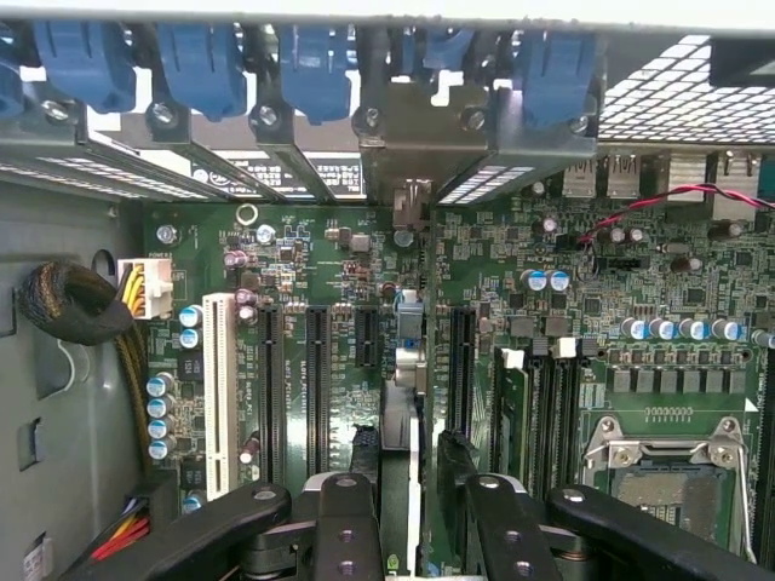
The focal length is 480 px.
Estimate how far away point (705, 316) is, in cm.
20.9
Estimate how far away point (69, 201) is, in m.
0.16
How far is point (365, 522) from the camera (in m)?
0.09
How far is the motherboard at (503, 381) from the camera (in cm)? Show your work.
Physical span ~ 26.9 cm
Edges: (154, 394), (765, 373)
Span in pixels = sqrt((765 - 154)**2 + (394 - 373)**2) = 611 px
Depth = focal length * physical span / span in pixels = 480 * 26.9 / 611 = 21.1 cm
